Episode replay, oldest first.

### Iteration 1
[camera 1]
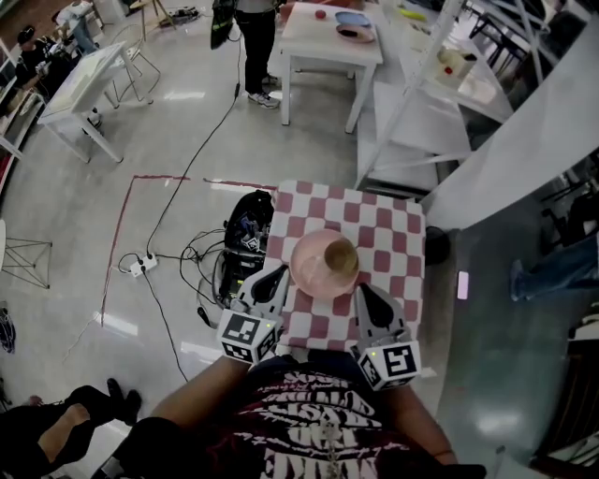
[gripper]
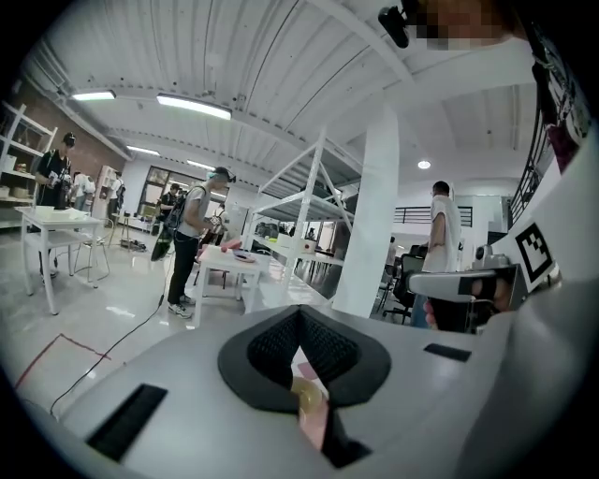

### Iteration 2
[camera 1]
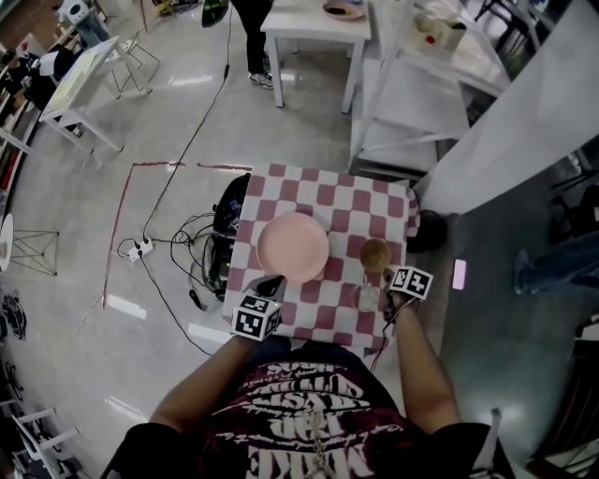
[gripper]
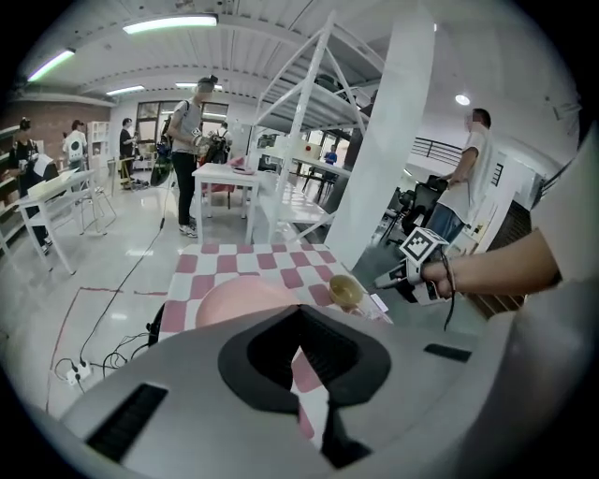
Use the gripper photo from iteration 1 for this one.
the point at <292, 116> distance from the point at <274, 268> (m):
2.3
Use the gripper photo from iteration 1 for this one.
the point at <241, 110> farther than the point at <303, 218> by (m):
0.8
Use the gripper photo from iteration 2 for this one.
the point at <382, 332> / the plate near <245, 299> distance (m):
0.4
